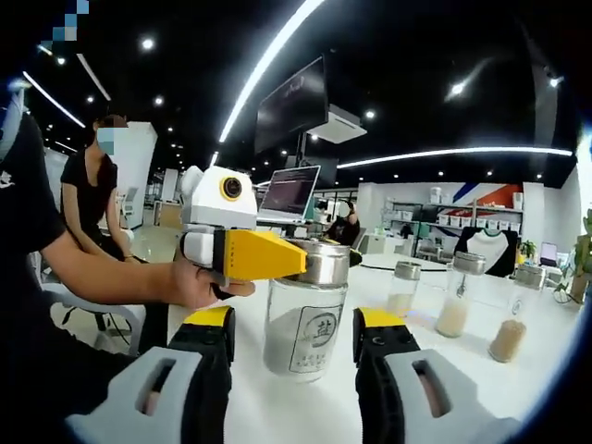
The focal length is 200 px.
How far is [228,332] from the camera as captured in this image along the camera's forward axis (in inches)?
3.20

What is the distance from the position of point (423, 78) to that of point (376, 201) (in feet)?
13.226

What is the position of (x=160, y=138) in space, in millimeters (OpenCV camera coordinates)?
(-4044, -2527, 4490)

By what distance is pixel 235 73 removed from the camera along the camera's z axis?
2281 millimetres

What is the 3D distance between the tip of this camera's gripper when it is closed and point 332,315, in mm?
41

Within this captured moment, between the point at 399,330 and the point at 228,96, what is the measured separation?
391.8 cm

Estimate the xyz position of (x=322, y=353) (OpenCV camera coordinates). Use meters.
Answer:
(0.015, 0.071, 0.087)

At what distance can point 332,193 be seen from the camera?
584.0 centimetres

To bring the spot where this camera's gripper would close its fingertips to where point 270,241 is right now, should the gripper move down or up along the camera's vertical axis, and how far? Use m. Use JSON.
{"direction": "up", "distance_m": 0.047}

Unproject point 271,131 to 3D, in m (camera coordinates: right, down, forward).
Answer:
(-0.118, -0.463, 0.926)

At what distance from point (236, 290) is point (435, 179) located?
18.715 feet

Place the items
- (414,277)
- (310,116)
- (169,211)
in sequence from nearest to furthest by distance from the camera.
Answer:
(414,277) → (310,116) → (169,211)

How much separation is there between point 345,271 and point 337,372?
123 millimetres

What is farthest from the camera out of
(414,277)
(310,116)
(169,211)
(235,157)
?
(235,157)

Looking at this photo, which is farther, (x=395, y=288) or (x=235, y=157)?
(x=235, y=157)

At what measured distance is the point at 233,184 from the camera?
0.187m

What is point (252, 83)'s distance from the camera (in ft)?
6.734

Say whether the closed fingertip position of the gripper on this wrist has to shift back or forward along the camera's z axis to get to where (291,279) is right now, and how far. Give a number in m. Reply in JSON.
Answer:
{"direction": "back", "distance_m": 0.039}

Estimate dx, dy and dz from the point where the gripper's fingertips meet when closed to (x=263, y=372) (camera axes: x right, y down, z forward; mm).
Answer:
(-38, 73, 2)

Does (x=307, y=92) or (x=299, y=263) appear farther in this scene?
(x=307, y=92)

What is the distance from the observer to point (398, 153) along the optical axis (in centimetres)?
407.9

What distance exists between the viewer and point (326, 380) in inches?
4.96

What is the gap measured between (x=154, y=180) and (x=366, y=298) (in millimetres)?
6714

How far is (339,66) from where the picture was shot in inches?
78.33

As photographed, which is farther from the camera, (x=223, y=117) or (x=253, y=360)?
(x=223, y=117)

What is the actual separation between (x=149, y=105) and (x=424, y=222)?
20.580ft

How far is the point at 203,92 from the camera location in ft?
9.012
